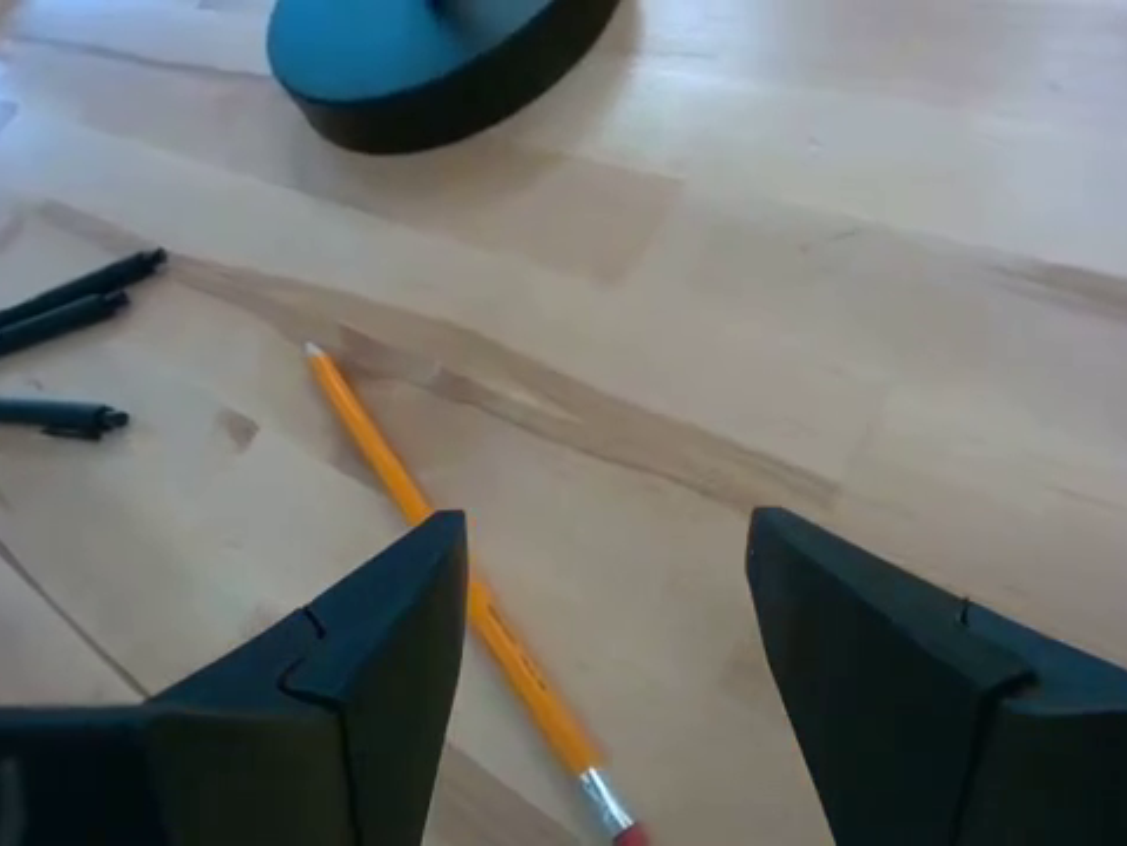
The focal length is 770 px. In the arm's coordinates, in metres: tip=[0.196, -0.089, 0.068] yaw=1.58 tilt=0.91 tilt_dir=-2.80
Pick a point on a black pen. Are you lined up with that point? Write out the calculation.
Black pen: at (83, 313)
Spot straight below the gripper: (736, 655)
Gap right in the picture ≈ -0.252 m
Gap up in the picture ≈ 0.153 m
Picture right, in the arm's axes = (cos(yaw), sin(yaw)) = (cos(1.58), sin(1.58)) = (-0.009, 1.000)
Picture up, in the arm's axes = (-sin(yaw), cos(yaw)) = (-1.000, -0.009)
Move = gap right * picture right + gap up * picture up = -0.252 * (-0.009, 1.000) + 0.153 * (-1.000, -0.009) = (-0.151, -0.253) m
New position = tip + move = (0.196, -0.089) + (-0.151, -0.253) = (0.045, -0.342) m
Length of the move = sqrt((-0.151)^2 + (-0.253)^2) = 0.295 m
Lined up (within 0.02 m)? 0.295 >= 0.02, so no
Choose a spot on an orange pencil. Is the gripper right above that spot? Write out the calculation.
Orange pencil: at (552, 717)
Spot straight below the gripper: (736, 655)
Gap right in the picture ≈ -0.044 m
Gap up in the picture ≈ -0.013 m
Picture right, in the arm's axes = (cos(yaw), sin(yaw)) = (cos(1.58), sin(1.58)) = (-0.009, 1.000)
Picture up, in the arm's axes = (-sin(yaw), cos(yaw)) = (-1.000, -0.009)
Move = gap right * picture right + gap up * picture up = -0.044 * (-0.009, 1.000) + (-0.013) * (-1.000, -0.009) = (0.013, -0.044) m
New position = tip + move = (0.196, -0.089) + (0.013, -0.044) = (0.209, -0.133) m
Length of the move = sqrt(0.013^2 + (-0.044)^2) = 0.046 m
Lined up (within 0.02 m)? 0.046 >= 0.02, so no
